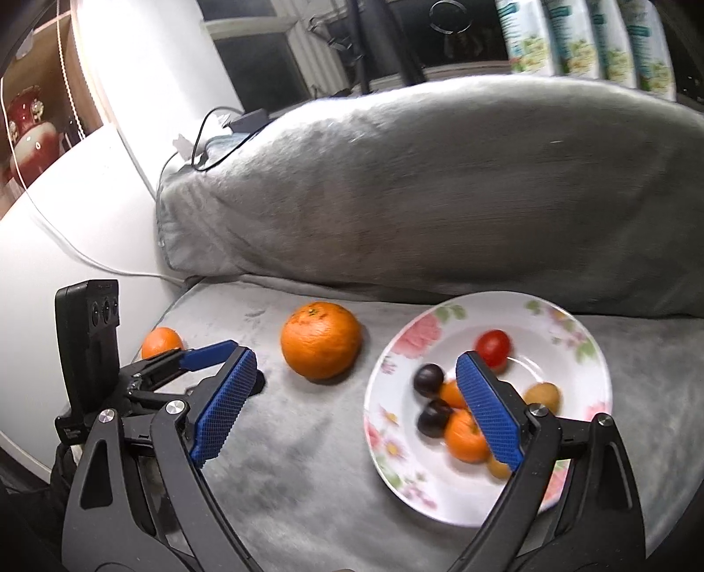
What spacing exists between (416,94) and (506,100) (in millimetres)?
61

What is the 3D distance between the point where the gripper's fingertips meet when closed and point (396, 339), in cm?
8.8

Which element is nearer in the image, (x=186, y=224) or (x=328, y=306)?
(x=328, y=306)

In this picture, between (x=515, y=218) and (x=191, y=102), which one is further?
(x=191, y=102)

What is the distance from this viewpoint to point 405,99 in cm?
15.2

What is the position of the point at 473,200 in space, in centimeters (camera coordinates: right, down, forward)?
(8.2, -5.3, 16.7)

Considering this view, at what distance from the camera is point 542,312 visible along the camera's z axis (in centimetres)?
17.7

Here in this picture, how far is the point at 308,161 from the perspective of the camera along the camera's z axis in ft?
0.66

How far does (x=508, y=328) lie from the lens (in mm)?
193

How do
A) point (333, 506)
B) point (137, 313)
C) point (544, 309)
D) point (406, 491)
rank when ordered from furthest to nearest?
point (137, 313) > point (544, 309) > point (333, 506) > point (406, 491)

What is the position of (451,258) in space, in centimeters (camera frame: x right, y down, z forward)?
(7.9, -1.6, 21.0)

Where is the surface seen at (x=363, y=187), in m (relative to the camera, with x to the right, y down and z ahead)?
(0.007, -0.067, 0.194)

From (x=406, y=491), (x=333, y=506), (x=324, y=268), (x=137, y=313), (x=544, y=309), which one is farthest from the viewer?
(x=137, y=313)

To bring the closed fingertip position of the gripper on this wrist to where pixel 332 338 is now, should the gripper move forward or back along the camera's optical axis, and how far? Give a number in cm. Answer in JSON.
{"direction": "forward", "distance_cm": 8.7}

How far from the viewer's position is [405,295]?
27.3cm

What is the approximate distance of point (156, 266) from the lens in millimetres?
432

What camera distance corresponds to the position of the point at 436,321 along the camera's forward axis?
0.706 ft

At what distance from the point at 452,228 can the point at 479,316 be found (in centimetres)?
7.8

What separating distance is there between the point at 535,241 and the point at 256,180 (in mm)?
247

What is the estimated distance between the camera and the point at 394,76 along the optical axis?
754 mm

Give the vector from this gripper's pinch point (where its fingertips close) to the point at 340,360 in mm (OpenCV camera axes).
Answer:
(-12, 33, 91)

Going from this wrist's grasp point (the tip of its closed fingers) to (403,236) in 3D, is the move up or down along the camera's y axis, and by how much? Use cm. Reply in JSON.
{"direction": "up", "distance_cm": 6.9}

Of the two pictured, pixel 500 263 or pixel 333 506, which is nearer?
pixel 333 506

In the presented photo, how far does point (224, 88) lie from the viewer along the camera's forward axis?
0.48m

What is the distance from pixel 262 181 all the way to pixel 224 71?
0.54m

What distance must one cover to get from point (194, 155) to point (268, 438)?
34.4 cm

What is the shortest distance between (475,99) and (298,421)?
0.28 meters
